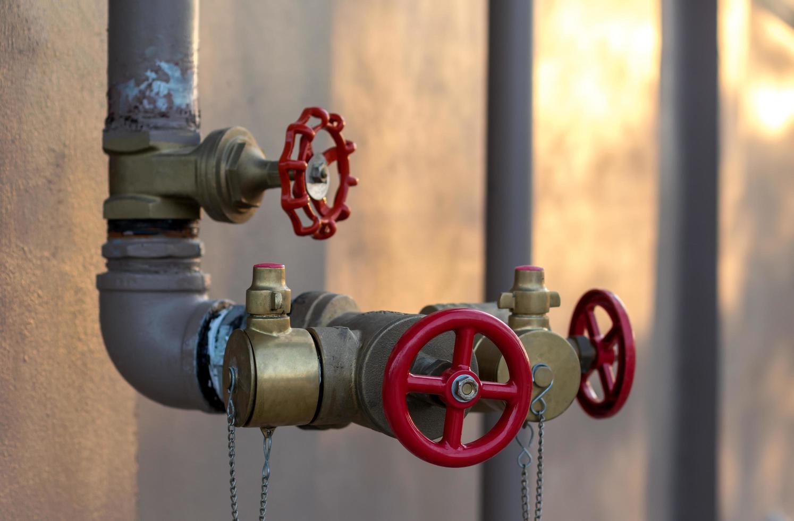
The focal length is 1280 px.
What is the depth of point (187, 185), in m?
1.066
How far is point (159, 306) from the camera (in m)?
1.062
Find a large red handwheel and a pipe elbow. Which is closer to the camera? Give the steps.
Large red handwheel: at (457, 387), depth ≈ 86.1 cm
Pipe elbow: at (159, 318), depth ≈ 106.1 cm
Depths: 86.1 < 106.1
Answer: large red handwheel
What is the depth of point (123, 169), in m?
1.075
